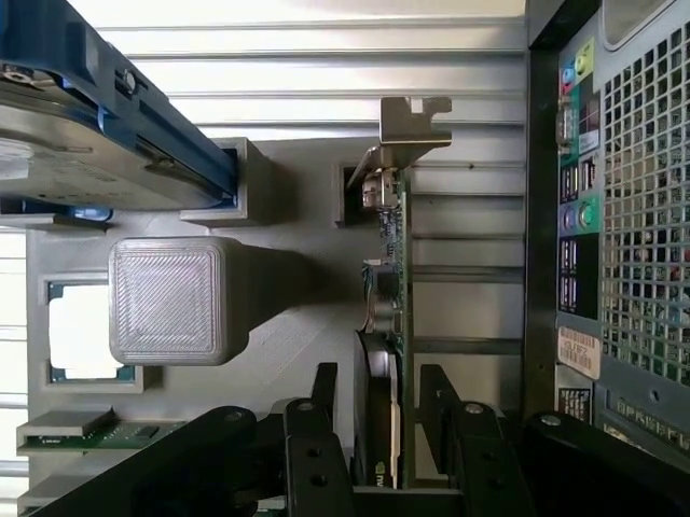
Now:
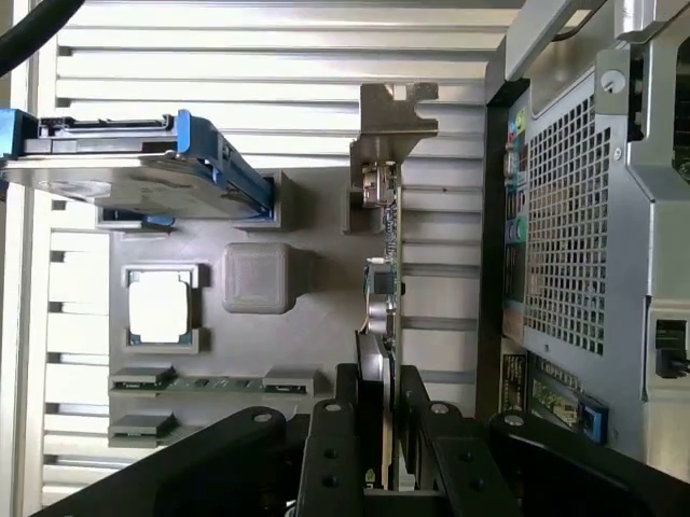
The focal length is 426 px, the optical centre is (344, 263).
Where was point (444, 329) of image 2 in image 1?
[474, 352]
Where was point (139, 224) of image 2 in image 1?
[53, 217]
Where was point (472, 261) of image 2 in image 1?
[512, 261]
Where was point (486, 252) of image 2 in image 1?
[532, 249]
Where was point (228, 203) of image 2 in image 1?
[167, 182]
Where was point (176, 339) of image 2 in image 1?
[113, 374]
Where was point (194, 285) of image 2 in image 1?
hidden
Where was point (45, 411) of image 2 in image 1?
out of view
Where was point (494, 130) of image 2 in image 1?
[541, 82]
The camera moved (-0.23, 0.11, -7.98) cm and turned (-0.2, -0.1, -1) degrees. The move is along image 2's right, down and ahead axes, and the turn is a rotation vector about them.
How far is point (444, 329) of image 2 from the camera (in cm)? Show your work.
In image 1: (474, 352)
Lens distortion: small
With the camera's turn undone = (474, 352) rotated by (0.2, 0.1, 1) degrees = (473, 353)
Shift in x = 473 - 444 = 29 px
Pixels from centre = 473 - 344 = 129 px
Depth = (focal length · move right - pixels from centre · move ahead) / shift = (426 · (-0.23) - 129 · (-7.98)) / 29 = (-97.98 - (-1029.42)) / 29 = 931.44 / 29 = 32.1 cm
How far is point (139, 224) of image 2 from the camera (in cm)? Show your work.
In image 1: (53, 217)
Lens distortion: small
With the camera's turn undone = (53, 217) rotated by (0.2, 0.1, 1) degrees = (55, 210)
Shift in x = 55 - 139 = -84 px
Pixels from centre = 55 - 344 = -289 px
Depth = (focal length · move right - pixels from centre · move ahead) / shift = (426 · (-0.23) - (-289) · (-7.98)) / (-84) = (-97.98 - 2306.22) / (-84) = -2404.2 / (-84) = 28.6 cm
